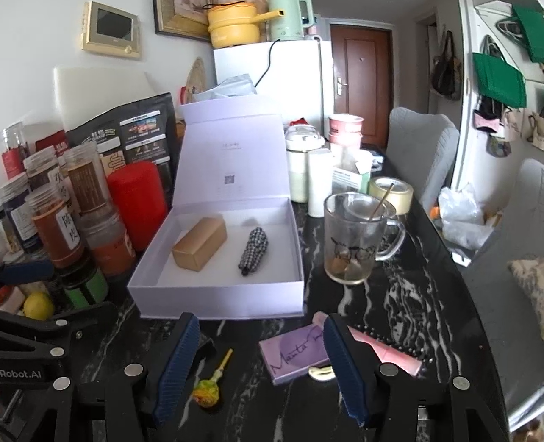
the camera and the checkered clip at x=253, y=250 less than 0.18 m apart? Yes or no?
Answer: No
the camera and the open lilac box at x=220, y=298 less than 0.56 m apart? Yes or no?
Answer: Yes
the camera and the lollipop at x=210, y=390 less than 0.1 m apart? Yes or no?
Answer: No
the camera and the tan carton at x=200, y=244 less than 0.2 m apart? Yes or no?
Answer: No
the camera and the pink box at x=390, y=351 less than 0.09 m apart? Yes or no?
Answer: No
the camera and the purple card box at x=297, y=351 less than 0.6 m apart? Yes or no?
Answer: Yes
